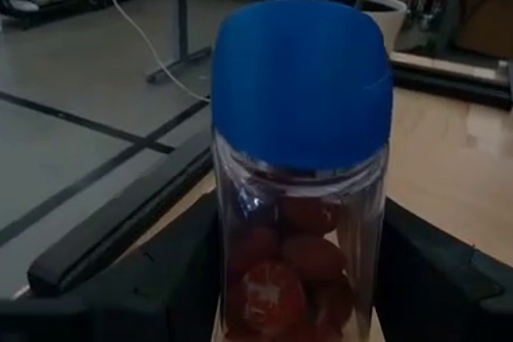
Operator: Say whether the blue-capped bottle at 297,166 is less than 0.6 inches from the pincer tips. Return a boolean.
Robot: False
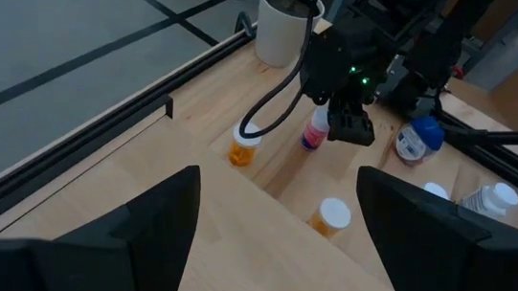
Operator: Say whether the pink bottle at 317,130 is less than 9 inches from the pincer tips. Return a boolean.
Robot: False
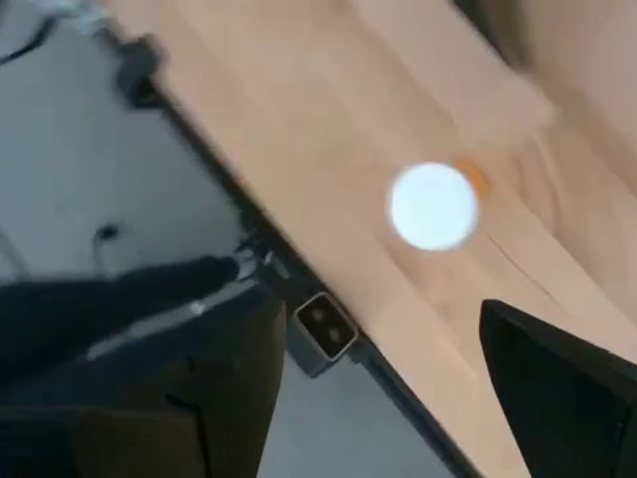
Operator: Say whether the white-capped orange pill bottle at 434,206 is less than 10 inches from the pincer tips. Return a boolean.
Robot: True
